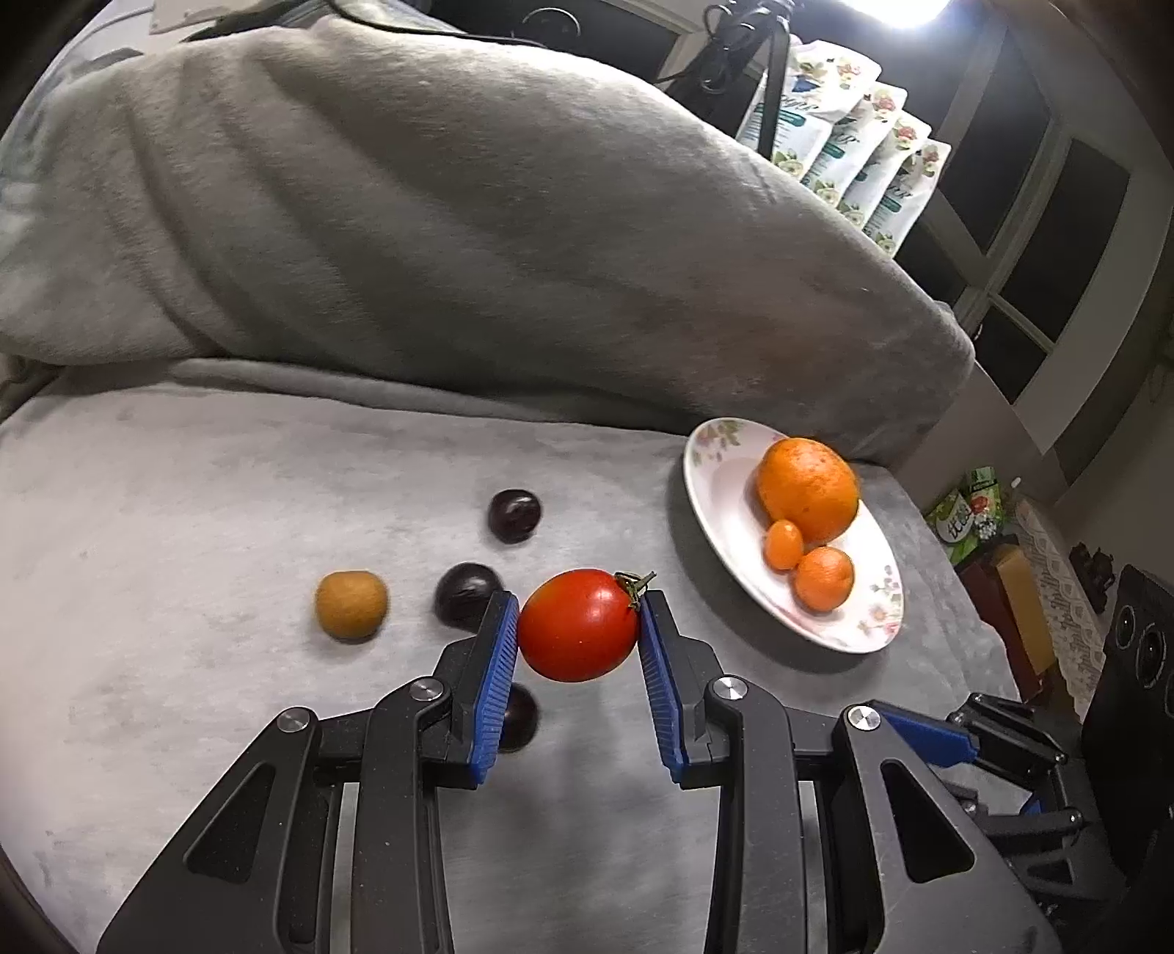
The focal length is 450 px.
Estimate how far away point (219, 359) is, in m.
0.185
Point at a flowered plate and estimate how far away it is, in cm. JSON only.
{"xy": [723, 452], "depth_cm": 28.4}
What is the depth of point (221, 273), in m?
0.149
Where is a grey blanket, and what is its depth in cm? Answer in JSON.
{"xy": [486, 220], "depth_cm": 17.0}
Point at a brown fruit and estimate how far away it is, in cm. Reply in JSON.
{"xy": [352, 597], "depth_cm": 13.6}
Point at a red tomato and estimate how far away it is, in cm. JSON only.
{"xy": [577, 624], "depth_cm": 11.0}
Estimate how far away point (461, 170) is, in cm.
14.9
